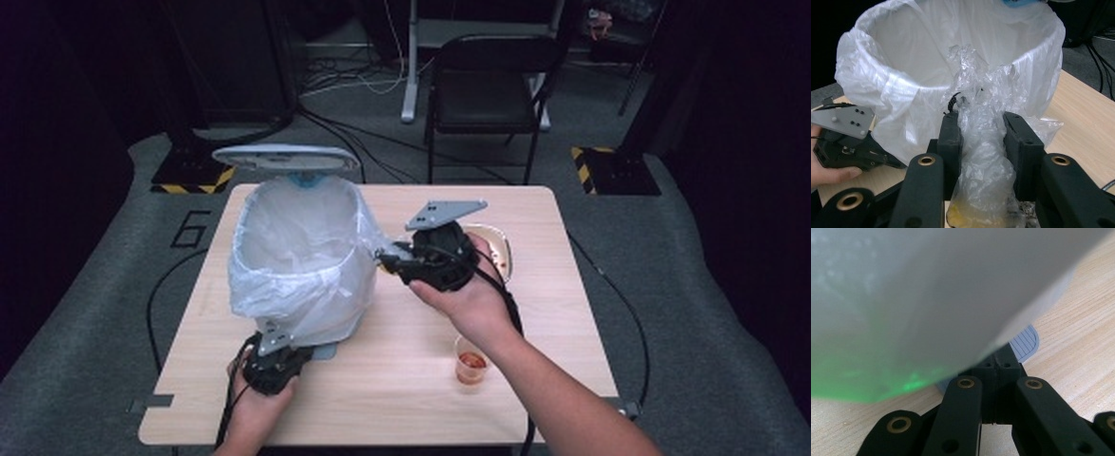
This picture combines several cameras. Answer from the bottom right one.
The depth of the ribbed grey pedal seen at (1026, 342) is 136 mm.
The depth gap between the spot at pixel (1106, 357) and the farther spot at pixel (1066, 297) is 28 mm.
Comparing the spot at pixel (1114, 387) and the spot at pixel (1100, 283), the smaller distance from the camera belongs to the spot at pixel (1114, 387).
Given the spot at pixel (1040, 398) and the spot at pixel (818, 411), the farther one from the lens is the spot at pixel (818, 411).
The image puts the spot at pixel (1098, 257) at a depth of 201 mm.
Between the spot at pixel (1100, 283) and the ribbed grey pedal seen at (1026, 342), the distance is 106 mm.
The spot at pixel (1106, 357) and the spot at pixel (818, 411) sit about 177 mm from each other.
